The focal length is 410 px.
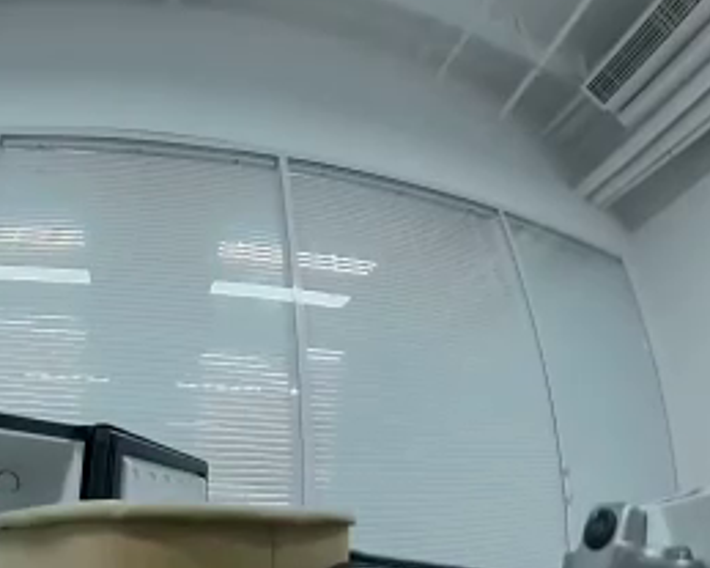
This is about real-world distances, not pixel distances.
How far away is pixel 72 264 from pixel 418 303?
120.8 cm

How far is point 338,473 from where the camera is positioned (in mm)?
1139

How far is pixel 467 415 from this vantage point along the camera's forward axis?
1.483 meters

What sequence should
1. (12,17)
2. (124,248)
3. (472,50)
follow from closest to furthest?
(124,248)
(12,17)
(472,50)

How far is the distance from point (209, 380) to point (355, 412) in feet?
1.504

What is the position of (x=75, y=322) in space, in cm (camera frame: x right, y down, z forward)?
(-77.1, 7.8, 98.8)

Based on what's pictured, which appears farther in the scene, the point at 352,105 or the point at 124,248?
the point at 352,105

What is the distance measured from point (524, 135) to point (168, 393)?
271.0cm

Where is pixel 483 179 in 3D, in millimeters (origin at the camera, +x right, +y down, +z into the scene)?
(659, -528, 2287)

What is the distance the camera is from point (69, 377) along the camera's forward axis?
0.901 m

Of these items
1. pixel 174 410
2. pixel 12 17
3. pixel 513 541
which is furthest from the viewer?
pixel 12 17

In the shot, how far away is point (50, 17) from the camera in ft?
5.430

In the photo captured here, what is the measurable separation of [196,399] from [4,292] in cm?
67.6

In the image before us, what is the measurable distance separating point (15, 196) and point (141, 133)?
21.10 inches

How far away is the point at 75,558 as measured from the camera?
0.060 m

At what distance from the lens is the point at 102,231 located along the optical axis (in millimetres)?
1184

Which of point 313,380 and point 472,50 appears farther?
point 472,50

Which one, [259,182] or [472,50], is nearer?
[259,182]

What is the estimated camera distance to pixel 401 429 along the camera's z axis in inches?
51.92

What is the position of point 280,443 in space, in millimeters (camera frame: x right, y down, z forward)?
(-186, 439, 1101)

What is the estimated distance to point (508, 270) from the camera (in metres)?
2.021

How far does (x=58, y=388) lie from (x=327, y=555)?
43.42 inches

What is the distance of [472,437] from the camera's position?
1.450 metres
